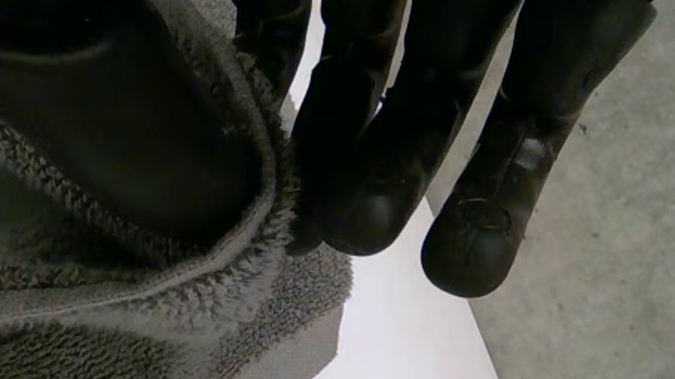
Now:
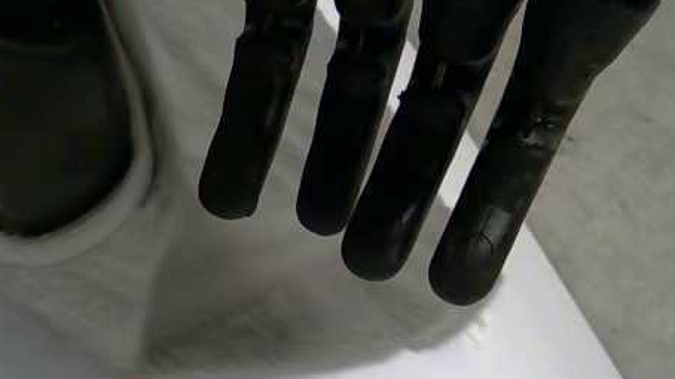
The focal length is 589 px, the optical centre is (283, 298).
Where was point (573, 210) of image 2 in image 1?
[515, 303]
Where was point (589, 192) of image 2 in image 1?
[532, 290]
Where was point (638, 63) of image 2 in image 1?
[594, 181]
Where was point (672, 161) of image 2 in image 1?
[610, 277]
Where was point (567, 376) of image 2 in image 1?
out of view
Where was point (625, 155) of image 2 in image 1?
[569, 262]
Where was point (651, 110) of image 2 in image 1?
[599, 227]
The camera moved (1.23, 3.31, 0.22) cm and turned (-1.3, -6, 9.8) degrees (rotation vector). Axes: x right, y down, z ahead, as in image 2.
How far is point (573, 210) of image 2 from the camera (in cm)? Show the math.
Same point in image 1: (515, 303)
Lens distortion: small
With the camera's turn undone = (515, 303) rotated by (1.3, 6, -9.8) degrees = (586, 243)
Shift in y = 243 - 210 = 33 px
Pixels from centre = 243 - 298 = -55 px
Depth = (focal length · move down - pixels from centre · move ahead) / shift = (589 · 3.31 - (-55) · 0.22) / 33 = (1949.59 - (-12.1)) / 33 = 1961.69 / 33 = 59.4 cm
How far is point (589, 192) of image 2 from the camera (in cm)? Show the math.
Same point in image 1: (532, 290)
Lens distortion: small
With the camera's turn undone = (532, 290) rotated by (1.3, 6, -9.8) degrees = (602, 226)
Shift in y = 226 - 192 = 34 px
Pixels from centre = 226 - 298 = -72 px
Depth = (focal length · move down - pixels from centre · move ahead) / shift = (589 · 3.31 - (-72) · 0.22) / 34 = (1949.59 - (-15.84)) / 34 = 1965.43 / 34 = 57.8 cm
